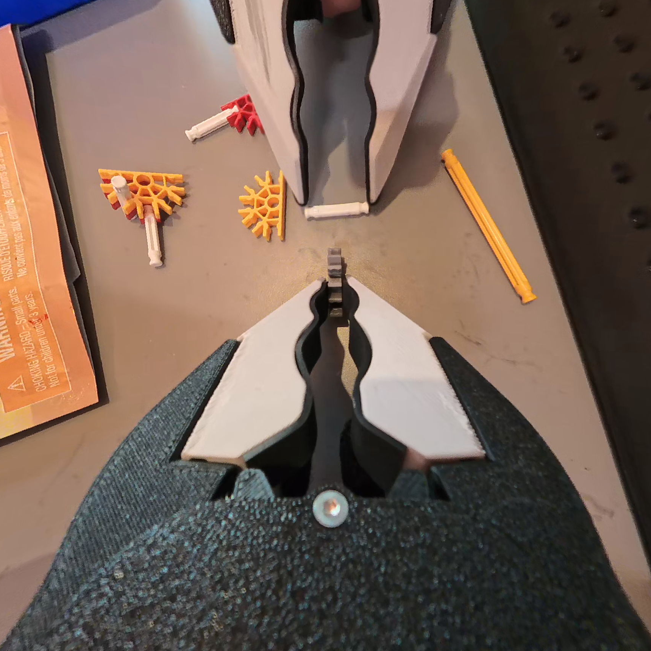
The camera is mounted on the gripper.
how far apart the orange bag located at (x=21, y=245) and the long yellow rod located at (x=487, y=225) 23.6 cm.
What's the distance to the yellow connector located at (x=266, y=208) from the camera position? 15.8 cm.
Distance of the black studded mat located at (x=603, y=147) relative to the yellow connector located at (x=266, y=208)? 15.8 cm.
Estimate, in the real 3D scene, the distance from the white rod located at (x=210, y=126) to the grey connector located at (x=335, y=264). 11.5 cm.
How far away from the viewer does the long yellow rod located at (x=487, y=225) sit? 14.3 cm.
